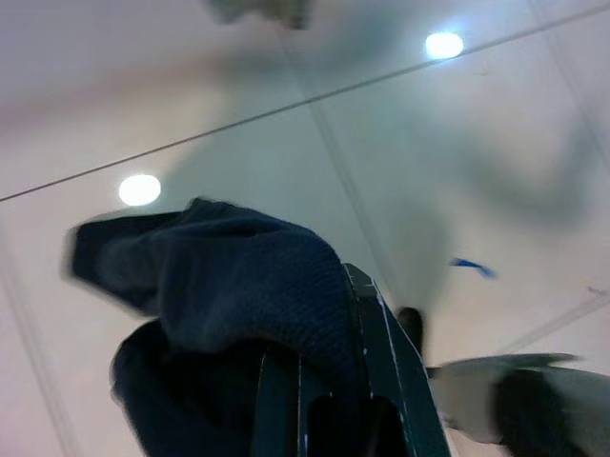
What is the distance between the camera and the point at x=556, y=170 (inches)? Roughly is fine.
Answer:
The point at x=556, y=170 sits about 33 inches away.
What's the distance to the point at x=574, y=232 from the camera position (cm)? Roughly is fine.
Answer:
Looks like 82 centimetres.
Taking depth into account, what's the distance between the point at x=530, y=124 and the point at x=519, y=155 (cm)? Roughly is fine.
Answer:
8 centimetres or so.
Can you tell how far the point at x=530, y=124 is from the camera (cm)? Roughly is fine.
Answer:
I'd say 83 centimetres.
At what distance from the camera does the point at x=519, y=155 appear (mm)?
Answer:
Looks like 822 millimetres.
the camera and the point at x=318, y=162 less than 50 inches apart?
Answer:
yes
